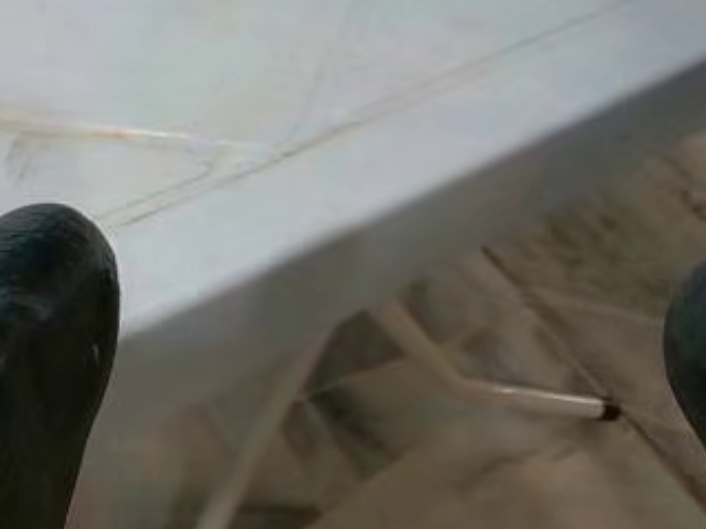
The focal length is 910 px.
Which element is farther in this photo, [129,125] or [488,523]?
[488,523]

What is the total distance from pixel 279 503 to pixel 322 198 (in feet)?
2.42

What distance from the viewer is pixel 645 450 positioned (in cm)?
98.4

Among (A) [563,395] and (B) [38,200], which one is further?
(A) [563,395]

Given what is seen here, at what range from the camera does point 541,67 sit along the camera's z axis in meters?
0.26

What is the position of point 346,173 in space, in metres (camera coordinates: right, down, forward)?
(-0.002, -0.023, 0.228)

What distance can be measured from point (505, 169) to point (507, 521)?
74.1 cm

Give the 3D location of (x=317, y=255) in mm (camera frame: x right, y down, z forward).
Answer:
(-9, -2, 221)

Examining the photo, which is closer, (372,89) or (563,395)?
(372,89)

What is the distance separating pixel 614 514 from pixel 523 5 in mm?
769

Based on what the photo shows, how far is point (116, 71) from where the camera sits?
245 millimetres

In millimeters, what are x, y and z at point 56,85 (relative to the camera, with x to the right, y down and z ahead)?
(-80, -48, 239)

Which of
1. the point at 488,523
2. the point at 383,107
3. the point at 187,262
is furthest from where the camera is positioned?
the point at 488,523

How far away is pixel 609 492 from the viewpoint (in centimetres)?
95.1

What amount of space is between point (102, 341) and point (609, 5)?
0.770ft

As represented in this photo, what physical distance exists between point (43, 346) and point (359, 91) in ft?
0.59

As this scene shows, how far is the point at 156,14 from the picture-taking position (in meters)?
0.26

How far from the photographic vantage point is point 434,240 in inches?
9.82

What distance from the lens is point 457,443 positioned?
0.96 metres

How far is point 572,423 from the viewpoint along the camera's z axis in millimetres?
992

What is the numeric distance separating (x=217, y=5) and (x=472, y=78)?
0.08 metres

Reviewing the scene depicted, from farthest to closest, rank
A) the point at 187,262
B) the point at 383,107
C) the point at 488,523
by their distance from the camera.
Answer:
the point at 488,523 → the point at 383,107 → the point at 187,262

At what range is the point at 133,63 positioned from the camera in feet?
0.81
